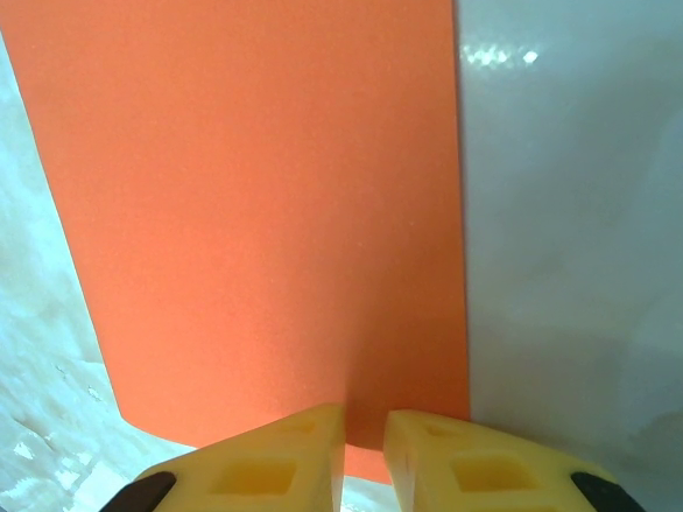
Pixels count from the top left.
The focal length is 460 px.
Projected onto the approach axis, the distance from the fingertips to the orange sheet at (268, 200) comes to 6 millimeters.
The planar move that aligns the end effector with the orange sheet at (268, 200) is 19 millimeters to the left and 46 millimeters up.
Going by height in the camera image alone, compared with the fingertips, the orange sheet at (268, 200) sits higher.
